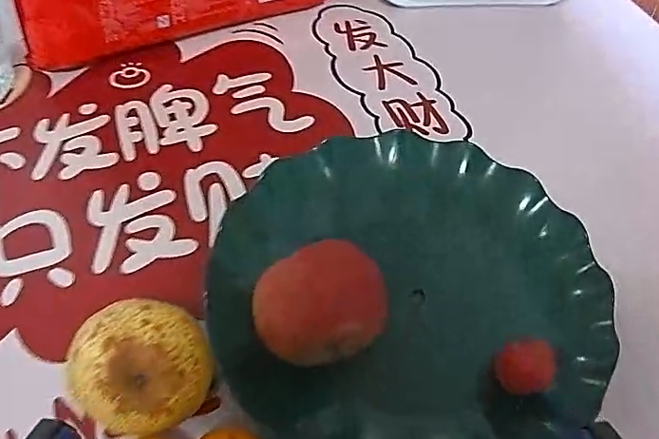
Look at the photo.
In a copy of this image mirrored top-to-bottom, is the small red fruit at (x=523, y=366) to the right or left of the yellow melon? Right.
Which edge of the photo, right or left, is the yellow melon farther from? Right.
